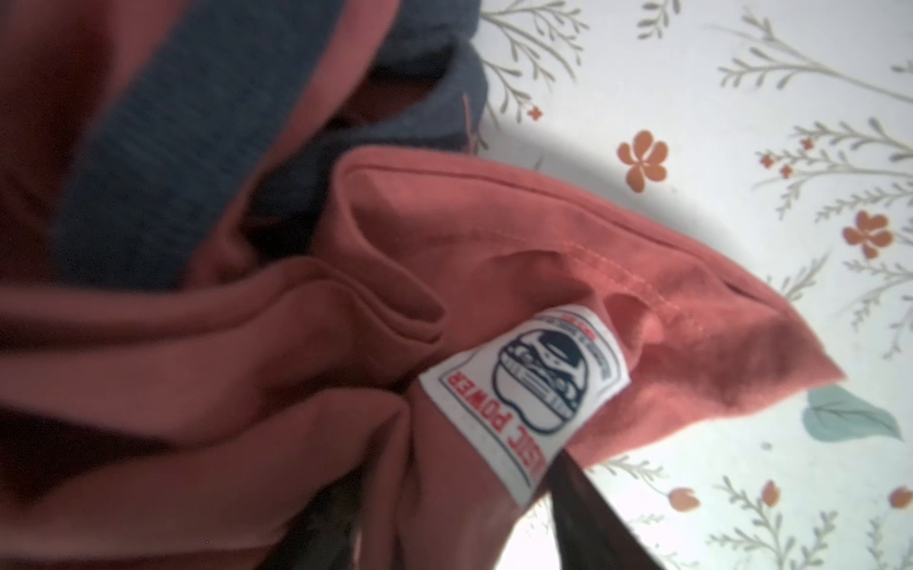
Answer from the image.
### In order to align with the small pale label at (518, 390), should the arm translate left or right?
right

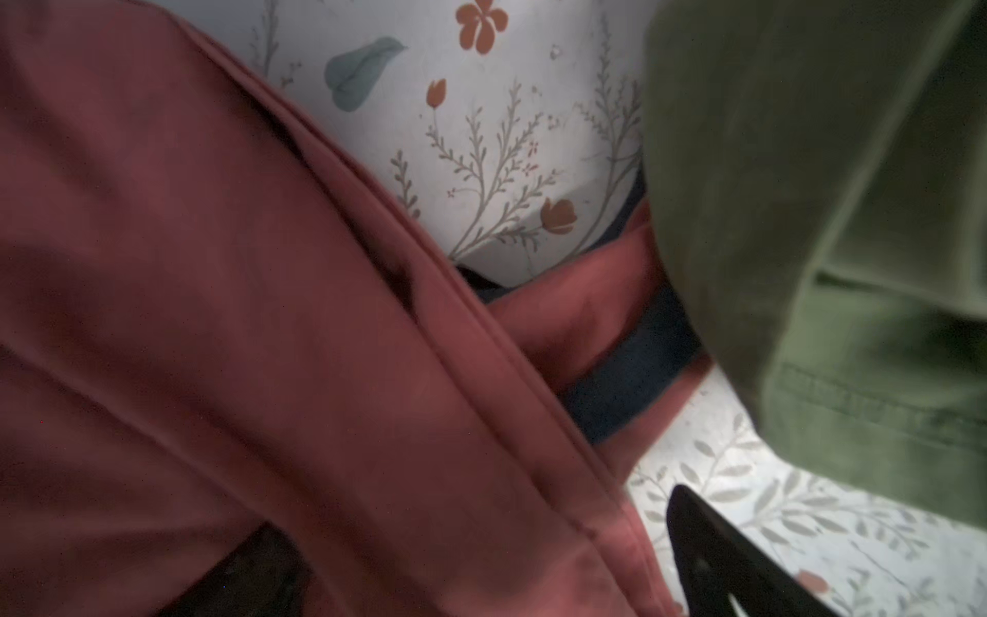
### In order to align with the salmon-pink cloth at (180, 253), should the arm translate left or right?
left

